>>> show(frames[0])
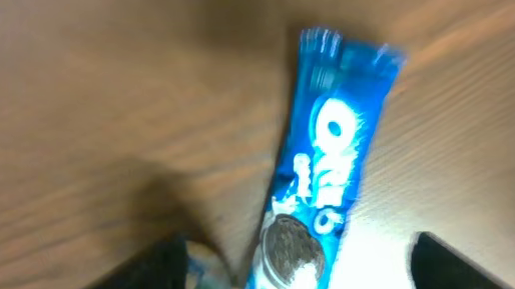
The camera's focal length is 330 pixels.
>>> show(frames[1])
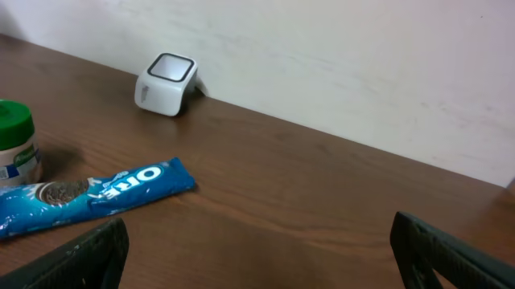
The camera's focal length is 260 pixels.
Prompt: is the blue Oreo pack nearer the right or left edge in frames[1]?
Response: Left

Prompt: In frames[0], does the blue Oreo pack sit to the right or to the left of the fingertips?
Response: Right

